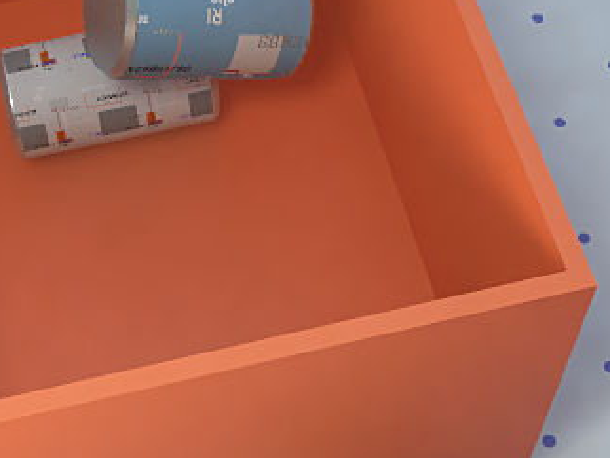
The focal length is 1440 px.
I'm trying to tell which is farther from the camera, pixel column 160, row 56 or pixel column 348, row 63.
pixel column 348, row 63

Tell me the distance between pixel column 116, row 382 and the can at column 88, row 103. [centimeters]
30

Is pixel column 116, row 382 further away from the camera than pixel column 56, row 183?
no

Pixel column 160, row 56 and pixel column 56, row 183: distance, in centimeters?
14

distance camera the can at column 88, row 103
[centimeters]
82

